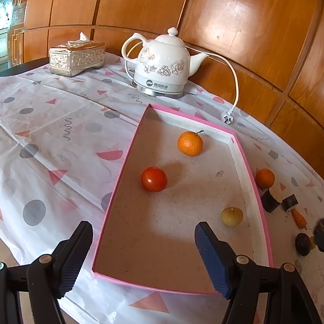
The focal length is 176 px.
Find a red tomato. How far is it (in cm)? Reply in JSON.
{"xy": [153, 179], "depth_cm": 19.4}
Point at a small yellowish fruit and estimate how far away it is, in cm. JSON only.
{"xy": [231, 217], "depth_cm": 18.3}
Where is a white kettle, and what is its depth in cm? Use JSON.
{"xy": [161, 66], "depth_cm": 36.2}
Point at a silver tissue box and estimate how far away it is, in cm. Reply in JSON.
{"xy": [76, 58], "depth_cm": 40.6}
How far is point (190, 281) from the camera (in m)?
0.143
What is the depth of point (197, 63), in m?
0.380
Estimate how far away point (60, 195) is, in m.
0.179
